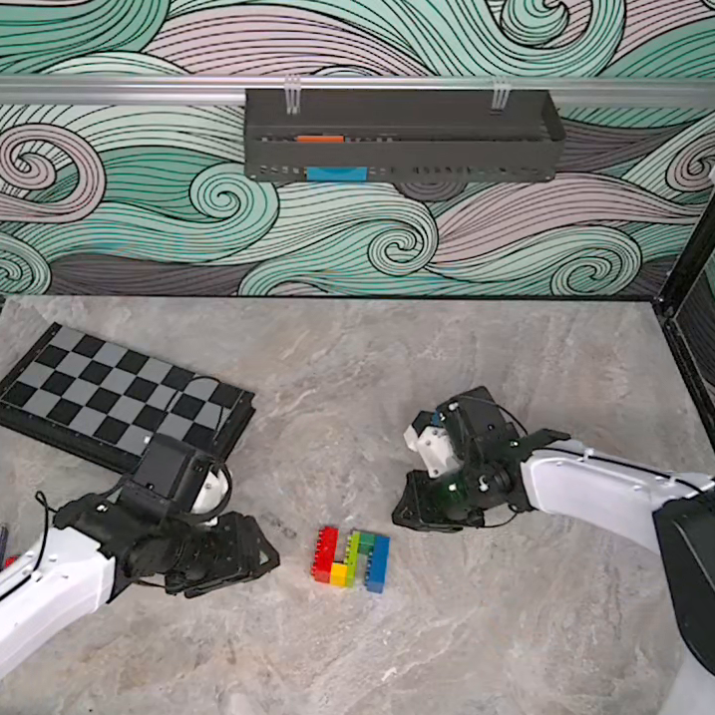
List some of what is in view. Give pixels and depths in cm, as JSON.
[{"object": "black grey chessboard", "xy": [91, 395], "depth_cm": 106.4}]
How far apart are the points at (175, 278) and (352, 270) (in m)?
0.30
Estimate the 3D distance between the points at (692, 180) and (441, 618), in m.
0.75
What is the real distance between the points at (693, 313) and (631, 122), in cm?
37.3
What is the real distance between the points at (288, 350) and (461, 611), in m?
0.48
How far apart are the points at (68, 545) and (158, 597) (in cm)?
36.2
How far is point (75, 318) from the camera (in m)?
1.22
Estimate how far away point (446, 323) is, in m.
1.21
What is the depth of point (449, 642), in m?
0.87
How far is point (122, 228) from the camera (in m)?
1.17
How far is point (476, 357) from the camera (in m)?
1.16
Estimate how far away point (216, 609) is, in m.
0.89
